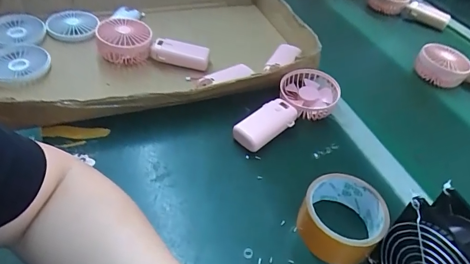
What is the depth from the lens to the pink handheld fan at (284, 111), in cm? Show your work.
Opposite edges: (232, 136), (338, 83)
Physical span across the view ~ 17.2 cm
Span in the image = sqrt((338 - 232)**2 + (136 - 83)**2) = 119 px
Focal length ~ 360 px
Distance = focal length * physical span / span in the image = 360 * 17.2 / 119 = 52.0 cm
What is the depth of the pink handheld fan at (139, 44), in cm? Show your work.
Opposite edges: (96, 39), (209, 49)
Physical span across the view ~ 18.3 cm
Span in the image = sqrt((209 - 96)**2 + (49 - 39)**2) = 113 px
Distance = focal length * physical span / span in the image = 360 * 18.3 / 113 = 58.3 cm
